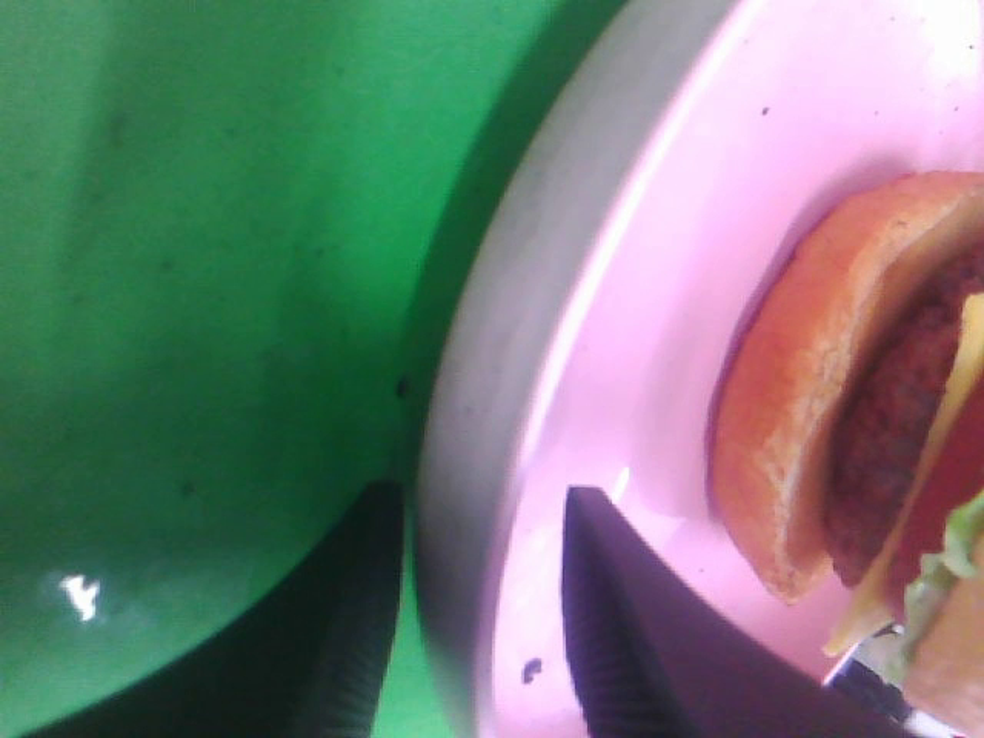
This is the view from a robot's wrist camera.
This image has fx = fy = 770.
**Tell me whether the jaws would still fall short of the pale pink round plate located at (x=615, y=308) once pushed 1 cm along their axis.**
yes

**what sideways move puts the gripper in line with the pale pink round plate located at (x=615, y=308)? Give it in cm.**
2.1 cm to the right

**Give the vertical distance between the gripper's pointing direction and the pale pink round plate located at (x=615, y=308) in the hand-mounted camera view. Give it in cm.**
3.1 cm up

